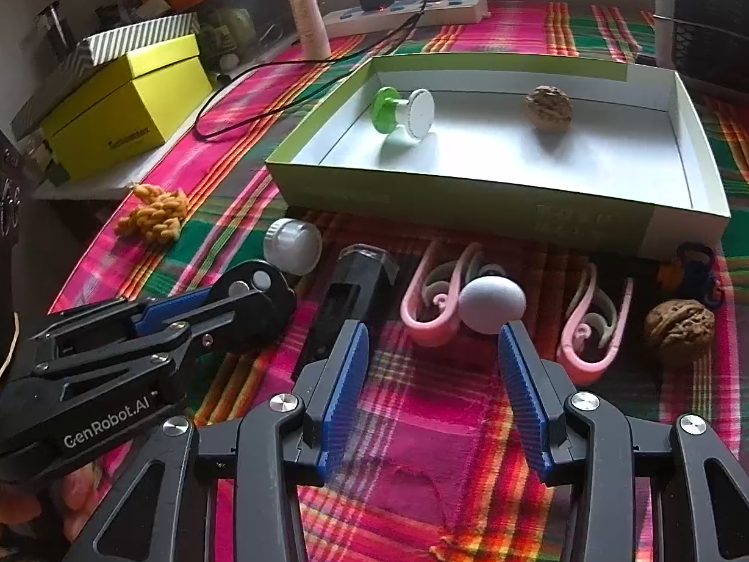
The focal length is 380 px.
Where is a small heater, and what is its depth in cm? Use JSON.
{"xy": [695, 18], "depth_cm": 19.6}
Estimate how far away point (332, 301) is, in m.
0.15
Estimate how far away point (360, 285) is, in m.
0.15
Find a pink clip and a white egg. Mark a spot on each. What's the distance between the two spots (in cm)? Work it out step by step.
Pink clip: at (424, 293), depth ≈ 15.2 cm
White egg: at (491, 301), depth ≈ 13.7 cm
Difference in the image plane ≈ 2.5 cm
Depth difference = 15.2 − 13.7 = 1.5 cm
Total distance = √(difference in the image plane² + depth difference²) = √(2.5² + 1.5²) = 2.9 cm
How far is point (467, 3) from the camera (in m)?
0.40
